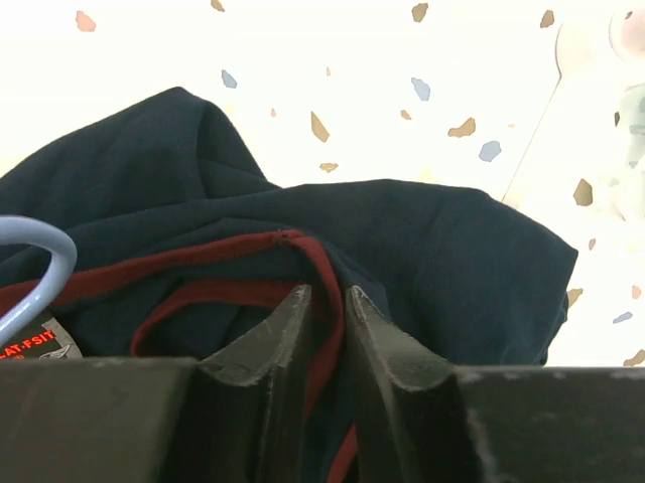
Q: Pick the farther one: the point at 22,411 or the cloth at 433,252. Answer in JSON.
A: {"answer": "cloth at 433,252"}
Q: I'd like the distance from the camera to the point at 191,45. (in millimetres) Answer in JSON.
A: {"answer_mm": 205}
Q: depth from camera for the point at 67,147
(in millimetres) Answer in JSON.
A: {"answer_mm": 183}
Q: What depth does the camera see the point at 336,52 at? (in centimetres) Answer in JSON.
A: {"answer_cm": 21.9}
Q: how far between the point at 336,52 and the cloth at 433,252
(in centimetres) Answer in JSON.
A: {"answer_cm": 12.4}
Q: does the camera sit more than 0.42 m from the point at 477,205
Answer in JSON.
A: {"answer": false}
